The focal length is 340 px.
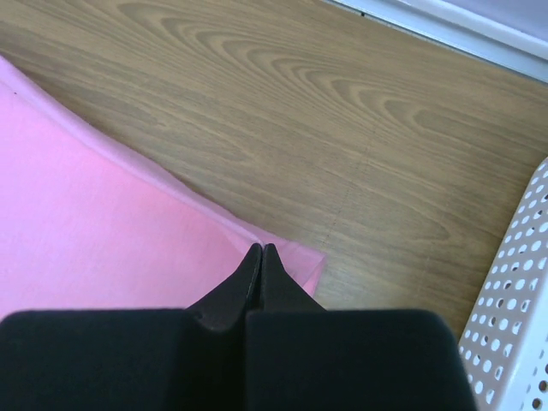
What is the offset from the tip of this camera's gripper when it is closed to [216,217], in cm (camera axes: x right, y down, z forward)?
(-3.4, -1.3, 7.6)

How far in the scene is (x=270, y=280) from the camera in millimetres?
101

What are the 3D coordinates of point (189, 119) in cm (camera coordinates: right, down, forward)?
(-6.2, -6.3, 24.2)

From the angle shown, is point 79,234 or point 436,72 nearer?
point 79,234

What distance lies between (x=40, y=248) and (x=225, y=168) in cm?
13.3

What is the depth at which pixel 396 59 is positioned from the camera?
0.251 meters

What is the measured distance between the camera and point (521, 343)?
0.142 metres

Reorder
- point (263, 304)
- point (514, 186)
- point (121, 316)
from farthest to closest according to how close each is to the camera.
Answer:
1. point (514, 186)
2. point (263, 304)
3. point (121, 316)

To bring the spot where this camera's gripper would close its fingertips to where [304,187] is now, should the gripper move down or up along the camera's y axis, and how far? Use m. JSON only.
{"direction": "up", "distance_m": 0.033}

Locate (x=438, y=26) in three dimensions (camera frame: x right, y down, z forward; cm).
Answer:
(12.6, -14.1, 25.9)

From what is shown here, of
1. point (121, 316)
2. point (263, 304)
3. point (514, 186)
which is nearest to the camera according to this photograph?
point (121, 316)

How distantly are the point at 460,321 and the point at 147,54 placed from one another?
0.290 metres

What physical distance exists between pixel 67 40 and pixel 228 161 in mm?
153

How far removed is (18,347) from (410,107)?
0.856 ft

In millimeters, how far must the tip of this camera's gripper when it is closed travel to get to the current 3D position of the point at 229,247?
77

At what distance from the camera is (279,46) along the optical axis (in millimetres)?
251

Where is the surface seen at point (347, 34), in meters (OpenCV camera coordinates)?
(0.054, -0.131, 0.253)

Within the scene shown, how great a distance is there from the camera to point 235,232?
223 mm

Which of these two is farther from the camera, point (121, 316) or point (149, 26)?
point (149, 26)

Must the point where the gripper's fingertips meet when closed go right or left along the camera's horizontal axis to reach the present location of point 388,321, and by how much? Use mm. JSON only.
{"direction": "right", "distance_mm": 16}

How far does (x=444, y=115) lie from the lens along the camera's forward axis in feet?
0.804

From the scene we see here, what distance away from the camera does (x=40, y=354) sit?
0.103 ft

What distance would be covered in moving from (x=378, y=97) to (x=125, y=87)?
0.185m

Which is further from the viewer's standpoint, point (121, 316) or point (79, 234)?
point (79, 234)

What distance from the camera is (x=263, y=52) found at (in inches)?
9.84

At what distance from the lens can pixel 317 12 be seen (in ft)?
0.838

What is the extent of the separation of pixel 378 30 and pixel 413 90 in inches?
2.12
